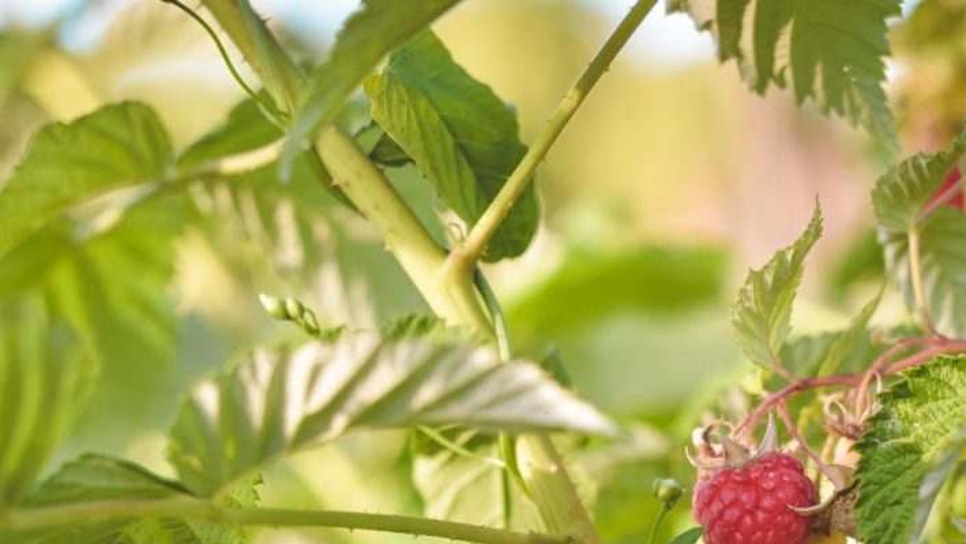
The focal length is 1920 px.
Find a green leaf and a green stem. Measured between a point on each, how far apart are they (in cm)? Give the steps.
Green leaf: pixel (359, 401), depth ≈ 25.8 cm
Green stem: pixel (269, 518), depth ≈ 28.3 cm
Offset across the image ≈ 2.3 cm
Depth offset = 28.3 - 25.8 = 2.5 cm
Total distance = √(offset across the image² + depth offset²) = √(2.3² + 2.5²) = 3.4 cm
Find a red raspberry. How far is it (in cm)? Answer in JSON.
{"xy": [756, 518], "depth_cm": 30.9}
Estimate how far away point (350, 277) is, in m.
0.435
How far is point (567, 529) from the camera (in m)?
0.318
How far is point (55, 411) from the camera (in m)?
0.258
